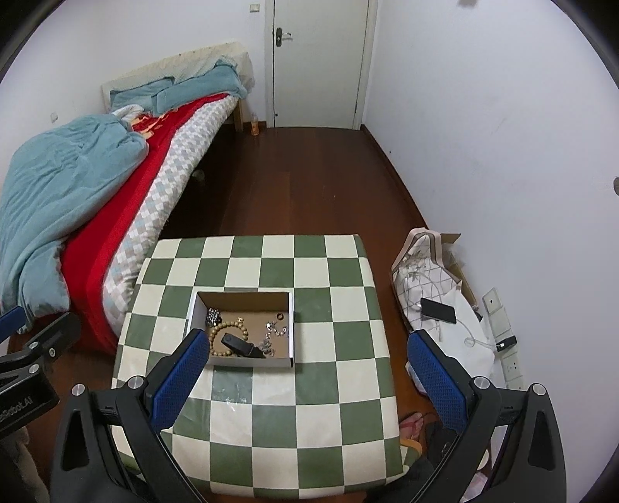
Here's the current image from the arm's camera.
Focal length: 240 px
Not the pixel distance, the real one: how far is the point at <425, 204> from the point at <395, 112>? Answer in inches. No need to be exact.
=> 30in
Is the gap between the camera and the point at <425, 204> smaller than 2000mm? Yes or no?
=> yes
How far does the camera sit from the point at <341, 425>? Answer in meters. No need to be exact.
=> The depth is 0.33m.
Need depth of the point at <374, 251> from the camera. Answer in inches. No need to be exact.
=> Around 45in.
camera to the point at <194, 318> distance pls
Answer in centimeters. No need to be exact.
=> Estimated at 37cm.
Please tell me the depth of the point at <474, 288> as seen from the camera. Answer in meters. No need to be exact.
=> Depth: 0.78m.
